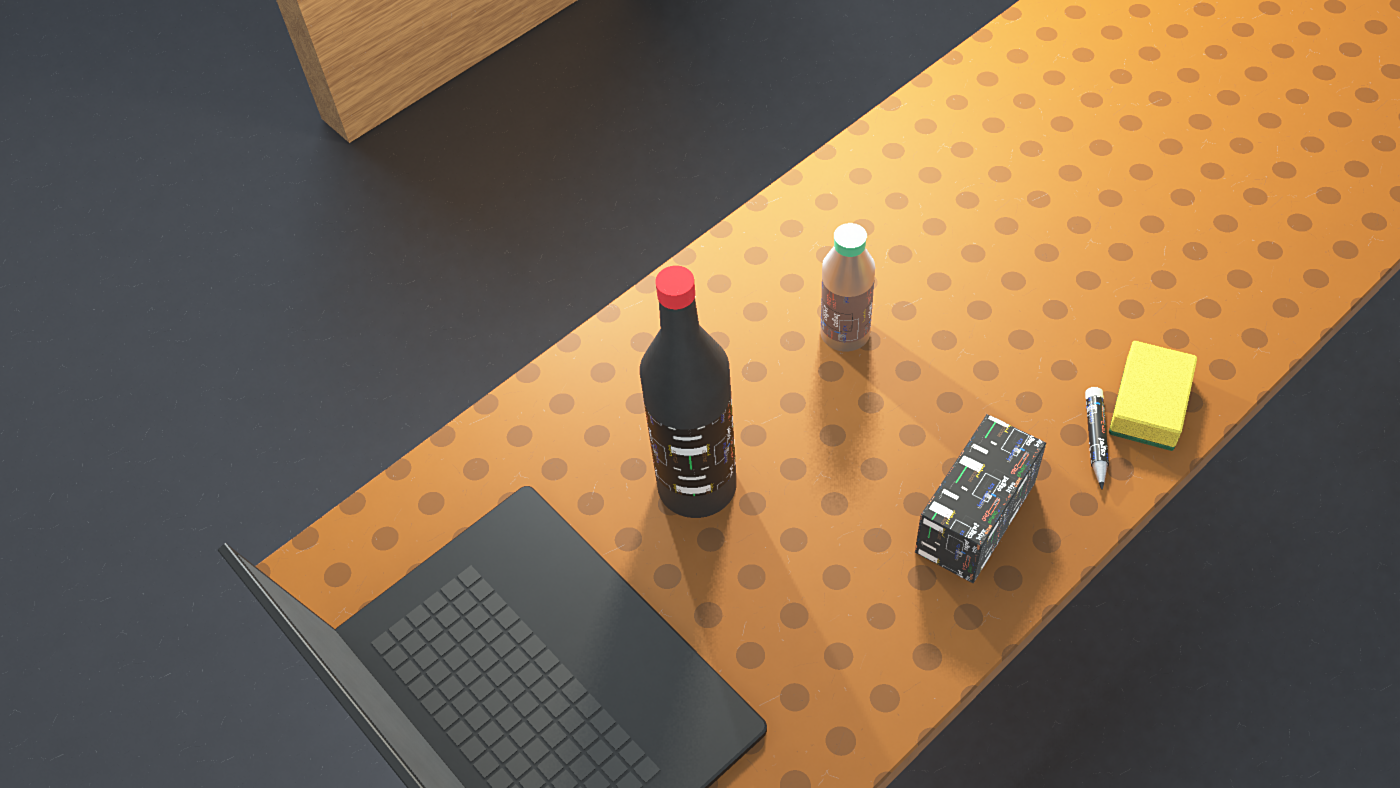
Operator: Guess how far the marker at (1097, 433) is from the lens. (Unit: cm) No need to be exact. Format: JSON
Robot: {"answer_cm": 128}
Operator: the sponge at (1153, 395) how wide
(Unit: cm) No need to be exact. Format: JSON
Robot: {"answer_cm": 6}
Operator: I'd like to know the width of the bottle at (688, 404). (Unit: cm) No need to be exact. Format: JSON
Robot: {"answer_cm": 7}
